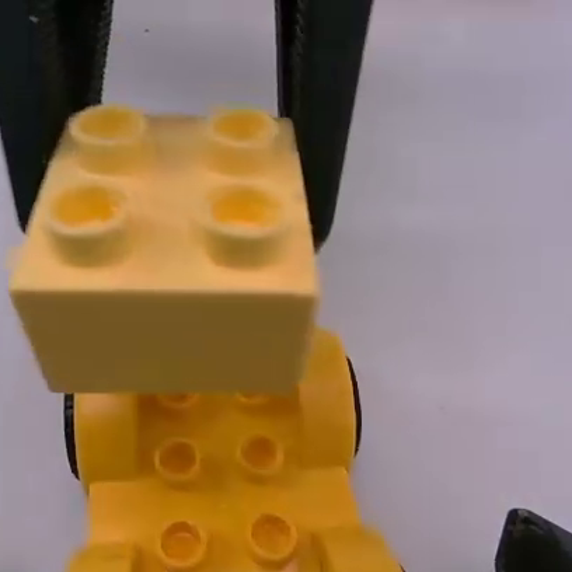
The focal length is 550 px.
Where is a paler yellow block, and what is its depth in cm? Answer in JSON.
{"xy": [166, 274], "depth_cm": 5.9}
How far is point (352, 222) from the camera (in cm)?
19.4
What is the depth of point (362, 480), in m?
0.132
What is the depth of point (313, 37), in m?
0.069
